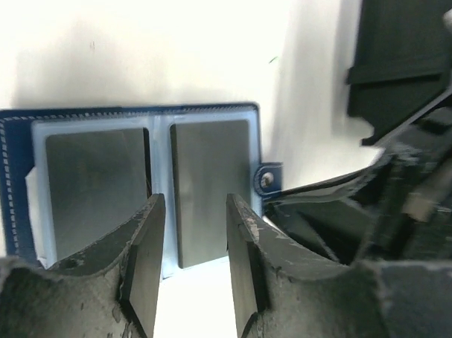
The length of the dark grey card at (211,144) is about 8.5 cm.
The camera is separated from the dark grey card at (211,144) by 19.3 cm.
